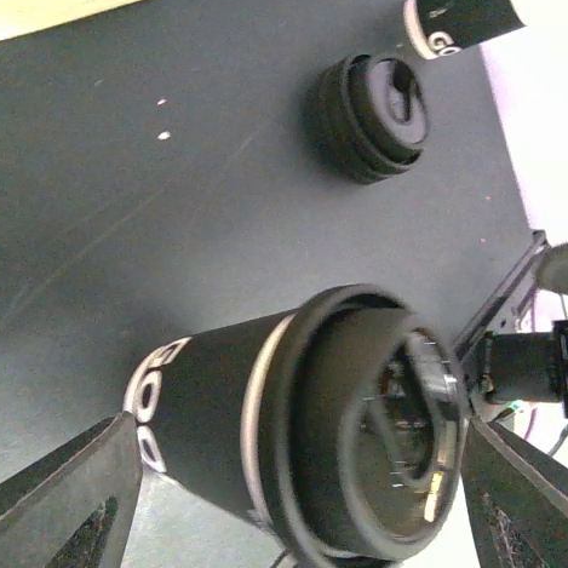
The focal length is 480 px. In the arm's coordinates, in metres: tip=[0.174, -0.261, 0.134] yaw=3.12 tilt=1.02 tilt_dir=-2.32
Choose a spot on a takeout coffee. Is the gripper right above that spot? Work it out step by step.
Takeout coffee: pixel (275, 436)
Going straight down, the gripper lands at: (57, 420)
Offset right in the picture ~ 0.013 m
Offset up in the picture ~ 0.000 m
Picture right, in the arm's axes = (cos(yaw), sin(yaw)) = (cos(3.12), sin(3.12)) = (-1.000, 0.022)
Picture up, in the arm's axes = (-sin(yaw), cos(yaw)) = (-0.022, -1.000)
Move = offset right * picture right + offset up * picture up = 0.013 * (-1.000, 0.022) + 0.000 * (-0.022, -1.000) = (-0.013, 0.000) m
New position = tip + move = (0.174, -0.261) + (-0.013, 0.000) = (0.161, -0.261) m
Length of the move = sqrt((-0.013)**2 + 0.000**2) = 0.013 m
Lined up (within 0.02 m)? 0.013 < 0.02, so yes
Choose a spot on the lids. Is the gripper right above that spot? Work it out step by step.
Lids: pixel (371, 114)
Going straight down, the gripper lands at: (57, 420)
Offset right in the picture ~ 0.153 m
Offset up in the picture ~ 0.186 m
Picture right, in the arm's axes = (cos(yaw), sin(yaw)) = (cos(3.12), sin(3.12)) = (-1.000, 0.022)
Picture up, in the arm's axes = (-sin(yaw), cos(yaw)) = (-0.022, -1.000)
Move = offset right * picture right + offset up * picture up = 0.153 * (-1.000, 0.022) + 0.186 * (-0.022, -1.000) = (-0.157, -0.183) m
New position = tip + move = (0.174, -0.261) + (-0.157, -0.183) = (0.017, -0.444) m
Length of the move = sqrt((-0.157)**2 + (-0.183)**2) = 0.241 m
Lined up (within 0.02 m)? 0.241 >= 0.02, so no
